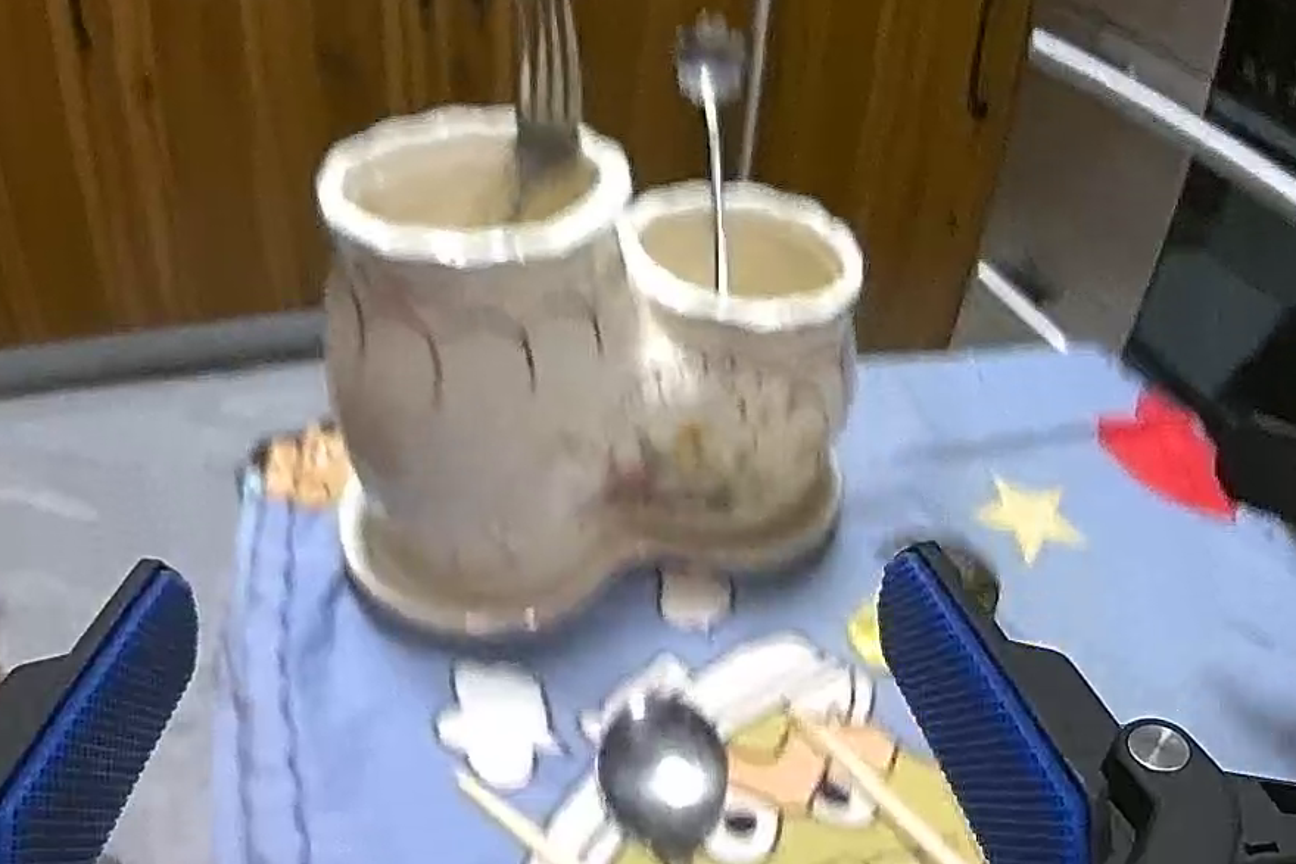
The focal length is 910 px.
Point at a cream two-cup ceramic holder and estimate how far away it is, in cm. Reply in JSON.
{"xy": [553, 398], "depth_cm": 23.6}
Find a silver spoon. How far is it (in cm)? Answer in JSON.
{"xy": [659, 757], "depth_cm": 24.6}
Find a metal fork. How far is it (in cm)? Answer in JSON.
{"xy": [544, 105], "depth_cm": 26.3}
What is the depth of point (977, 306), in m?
0.757
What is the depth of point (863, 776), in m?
0.248
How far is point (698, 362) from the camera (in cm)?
26.4
